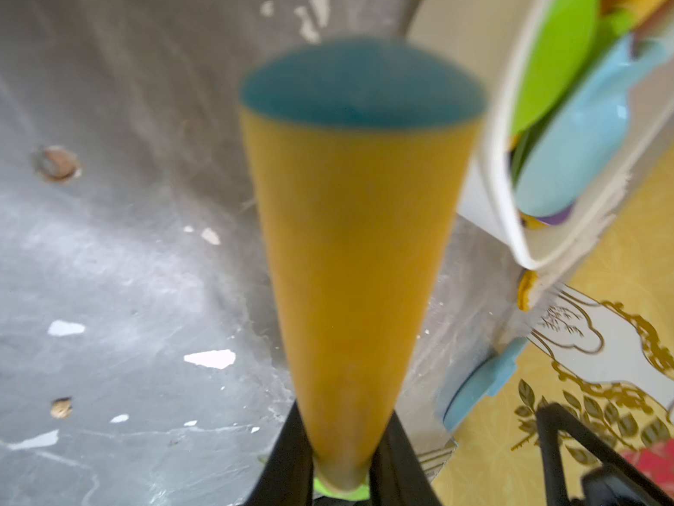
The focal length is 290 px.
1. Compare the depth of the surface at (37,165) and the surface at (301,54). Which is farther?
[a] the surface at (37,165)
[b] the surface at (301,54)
b
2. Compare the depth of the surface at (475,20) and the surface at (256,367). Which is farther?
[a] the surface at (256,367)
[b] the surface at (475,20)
a
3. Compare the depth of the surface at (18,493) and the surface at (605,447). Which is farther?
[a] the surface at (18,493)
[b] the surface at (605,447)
b
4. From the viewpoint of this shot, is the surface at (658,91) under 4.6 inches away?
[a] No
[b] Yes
a
